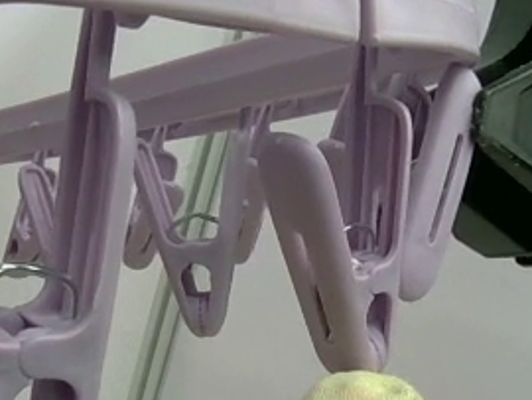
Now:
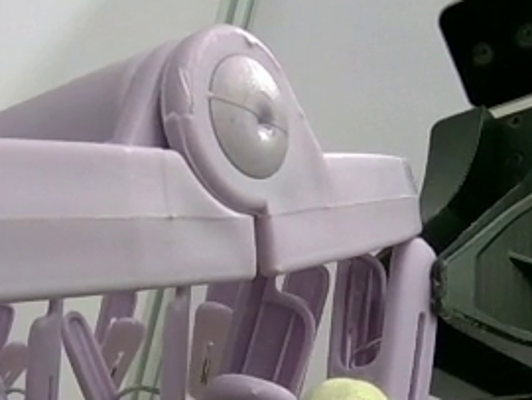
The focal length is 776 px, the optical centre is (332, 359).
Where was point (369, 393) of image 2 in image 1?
moved
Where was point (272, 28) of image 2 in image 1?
out of view
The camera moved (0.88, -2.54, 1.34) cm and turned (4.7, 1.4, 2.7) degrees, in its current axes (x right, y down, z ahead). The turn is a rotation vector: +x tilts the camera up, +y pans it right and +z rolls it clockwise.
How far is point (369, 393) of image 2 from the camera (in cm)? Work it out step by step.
In image 1: it moved, so can't triangulate
Estimated depth ~ 14.4 cm
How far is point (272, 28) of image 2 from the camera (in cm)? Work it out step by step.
In image 1: out of view, so can't triangulate
Estimated depth ~ 82.8 cm
